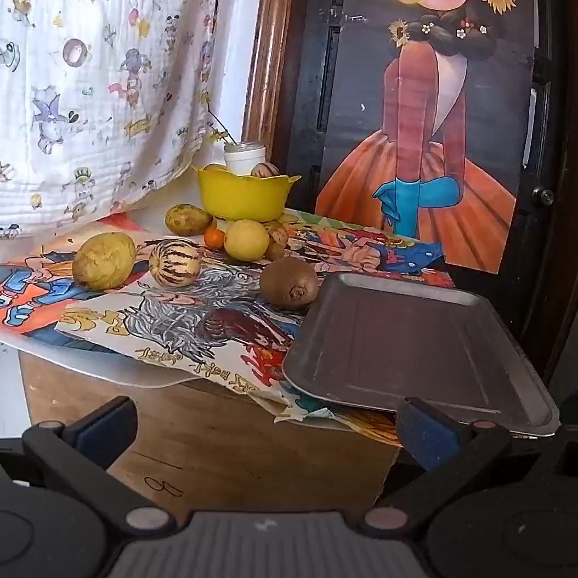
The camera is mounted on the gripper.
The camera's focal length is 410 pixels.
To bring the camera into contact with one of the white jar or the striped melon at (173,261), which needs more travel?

the white jar

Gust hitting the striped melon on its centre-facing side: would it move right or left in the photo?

left

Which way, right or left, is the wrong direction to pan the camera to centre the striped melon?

right

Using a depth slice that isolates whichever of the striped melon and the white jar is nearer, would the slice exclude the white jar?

yes

